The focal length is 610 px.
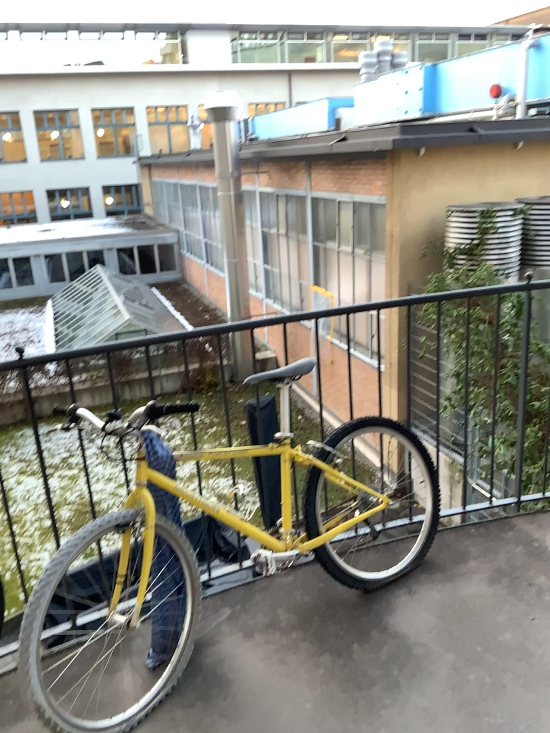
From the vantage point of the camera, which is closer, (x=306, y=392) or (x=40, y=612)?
(x=40, y=612)

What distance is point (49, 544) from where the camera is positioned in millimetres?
1898

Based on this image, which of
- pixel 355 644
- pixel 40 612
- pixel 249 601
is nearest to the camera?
pixel 40 612

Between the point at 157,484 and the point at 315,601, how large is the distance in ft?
2.59

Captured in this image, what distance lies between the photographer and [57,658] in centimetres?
174

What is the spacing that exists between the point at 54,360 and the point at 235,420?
62cm

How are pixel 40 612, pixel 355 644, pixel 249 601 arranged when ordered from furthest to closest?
pixel 249 601 > pixel 355 644 > pixel 40 612

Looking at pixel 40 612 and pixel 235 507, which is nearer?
pixel 40 612

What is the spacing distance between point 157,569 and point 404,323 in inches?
49.8

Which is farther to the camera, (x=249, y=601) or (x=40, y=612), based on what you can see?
(x=249, y=601)

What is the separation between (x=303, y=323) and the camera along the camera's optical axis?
7.35 ft

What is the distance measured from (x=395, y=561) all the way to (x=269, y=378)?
0.93 meters

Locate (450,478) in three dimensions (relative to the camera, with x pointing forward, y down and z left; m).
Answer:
(2.66, 0.52, -0.77)

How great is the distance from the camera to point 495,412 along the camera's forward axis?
2.57m

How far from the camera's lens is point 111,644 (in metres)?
1.80

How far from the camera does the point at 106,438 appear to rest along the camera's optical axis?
6.08 ft

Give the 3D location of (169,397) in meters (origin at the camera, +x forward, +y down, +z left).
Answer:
(2.06, 0.13, 0.35)

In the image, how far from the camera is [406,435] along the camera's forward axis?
8.03ft

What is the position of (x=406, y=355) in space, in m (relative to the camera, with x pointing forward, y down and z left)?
(2.40, -0.01, -0.52)

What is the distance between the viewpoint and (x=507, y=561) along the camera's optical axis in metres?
2.39

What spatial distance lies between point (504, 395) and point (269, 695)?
1481 millimetres

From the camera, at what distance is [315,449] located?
90.4 inches

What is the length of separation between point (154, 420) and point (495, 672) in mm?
1320
